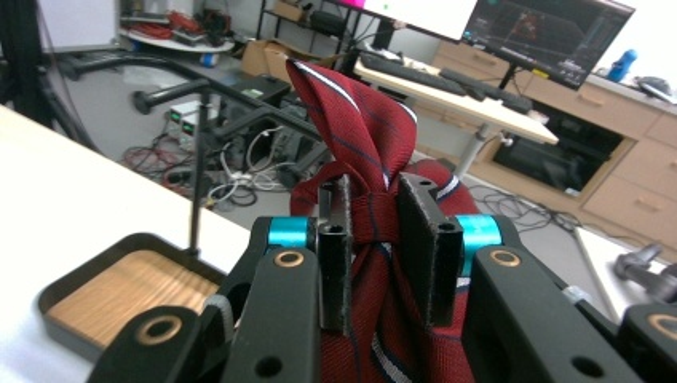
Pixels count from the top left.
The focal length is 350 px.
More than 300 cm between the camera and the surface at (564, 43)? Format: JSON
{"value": false}
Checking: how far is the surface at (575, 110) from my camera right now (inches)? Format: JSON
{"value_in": 82.5}
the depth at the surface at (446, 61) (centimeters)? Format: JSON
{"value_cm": 218.9}
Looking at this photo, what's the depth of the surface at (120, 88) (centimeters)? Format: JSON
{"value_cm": 195.5}
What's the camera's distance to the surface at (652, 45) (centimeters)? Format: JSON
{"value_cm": 209.7}
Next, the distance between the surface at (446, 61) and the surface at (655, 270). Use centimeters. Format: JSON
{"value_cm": 164.5}
